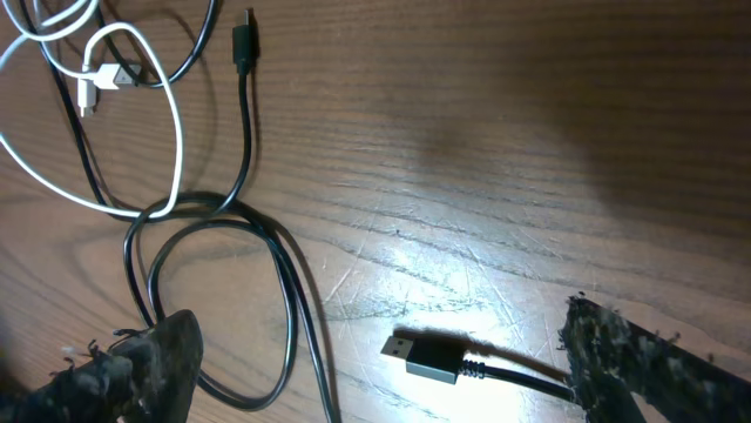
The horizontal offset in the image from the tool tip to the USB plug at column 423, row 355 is 21 mm right.
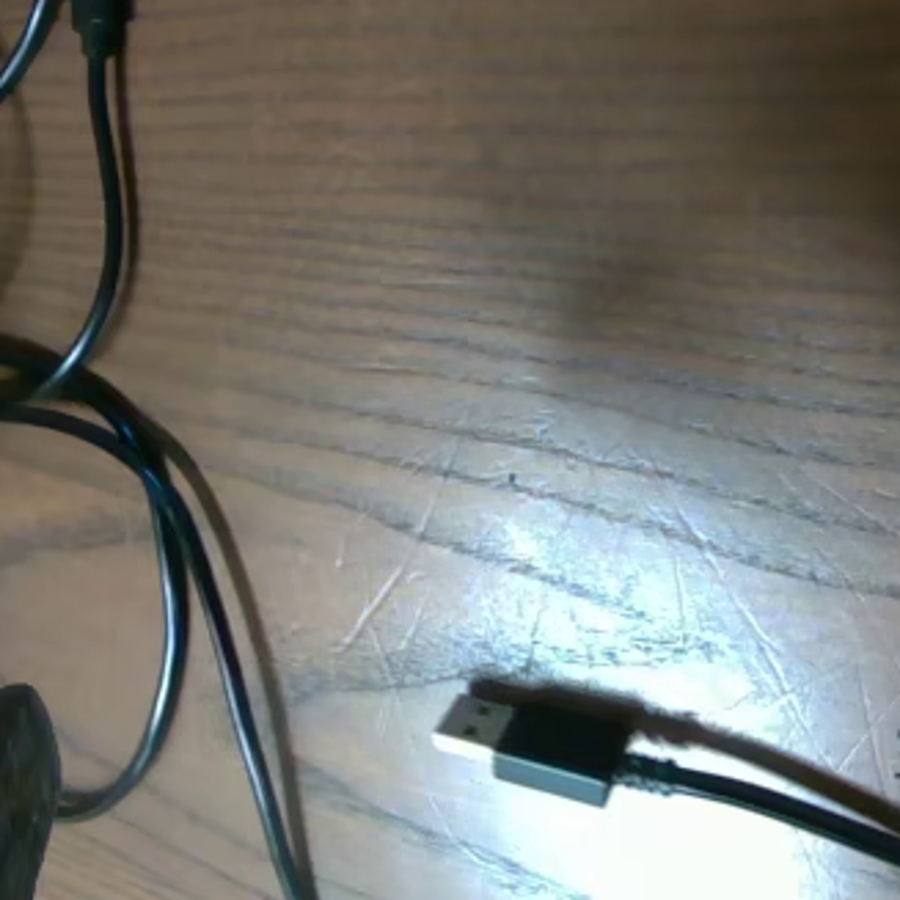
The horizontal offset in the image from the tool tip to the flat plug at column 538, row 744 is 14 mm right.
